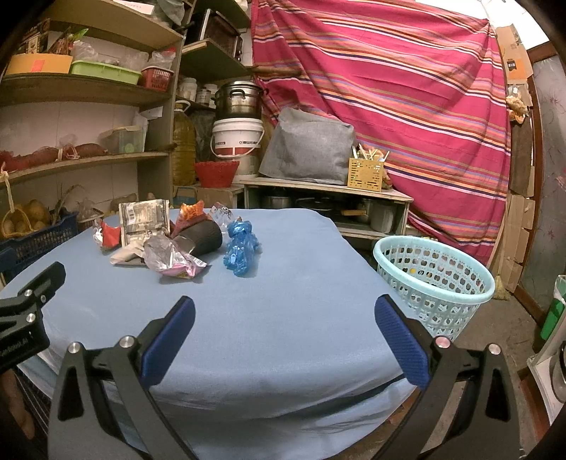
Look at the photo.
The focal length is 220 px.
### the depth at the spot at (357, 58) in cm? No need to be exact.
approximately 92cm

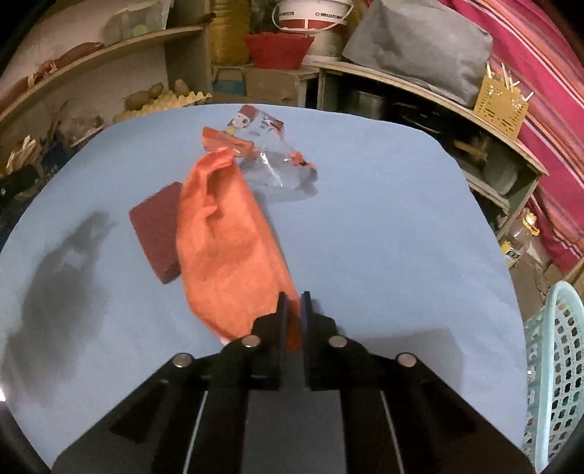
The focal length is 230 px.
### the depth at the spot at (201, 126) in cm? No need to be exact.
approximately 28cm

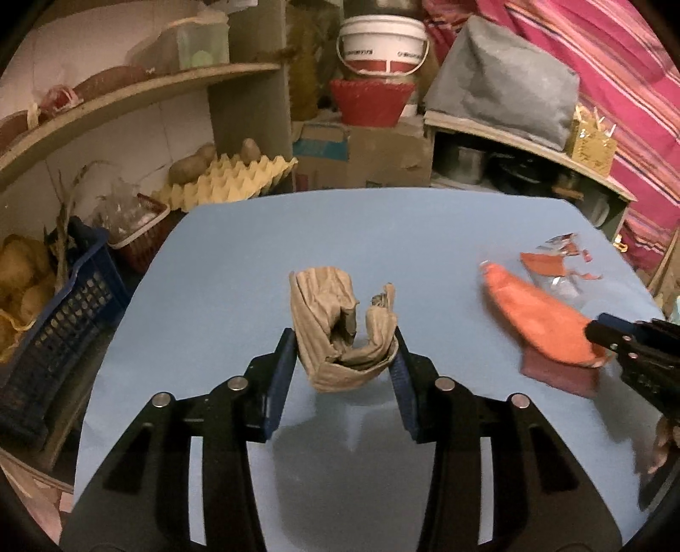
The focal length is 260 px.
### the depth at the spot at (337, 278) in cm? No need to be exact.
approximately 12cm

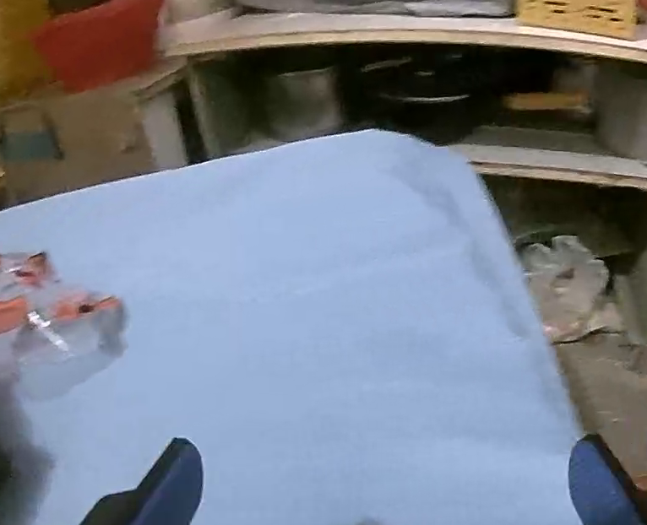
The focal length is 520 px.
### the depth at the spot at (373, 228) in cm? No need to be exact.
approximately 32cm

